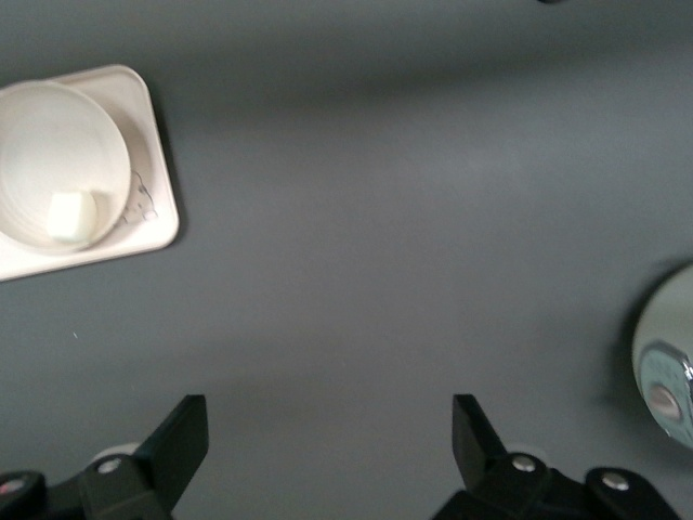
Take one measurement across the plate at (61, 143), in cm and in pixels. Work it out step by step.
Real size ≈ 20.4 cm
Edges: (65, 87), (65, 251)
Size in pixels = 251 - 87 = 164 px
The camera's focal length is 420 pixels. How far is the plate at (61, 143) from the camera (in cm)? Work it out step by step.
Distance = focal length * real size / size in pixels = 420 * 20.4 / 164 = 52.2 cm
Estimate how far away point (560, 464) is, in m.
0.56
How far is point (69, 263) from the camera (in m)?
0.53
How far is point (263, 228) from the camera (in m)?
0.53
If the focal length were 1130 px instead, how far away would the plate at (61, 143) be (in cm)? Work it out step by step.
Distance = focal length * real size / size in pixels = 1130 * 20.4 / 164 = 140.6 cm
